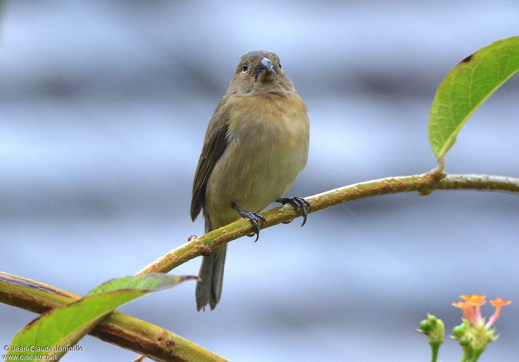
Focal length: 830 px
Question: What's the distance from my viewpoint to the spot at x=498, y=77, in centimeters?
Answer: 20.2

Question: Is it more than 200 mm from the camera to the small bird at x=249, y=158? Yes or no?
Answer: yes

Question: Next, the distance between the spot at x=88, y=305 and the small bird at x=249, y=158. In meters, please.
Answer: 0.156

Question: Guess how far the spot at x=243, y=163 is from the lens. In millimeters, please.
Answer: 318

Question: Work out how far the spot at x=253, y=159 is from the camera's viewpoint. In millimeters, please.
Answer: 316

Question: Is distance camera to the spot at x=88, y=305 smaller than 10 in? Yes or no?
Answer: yes

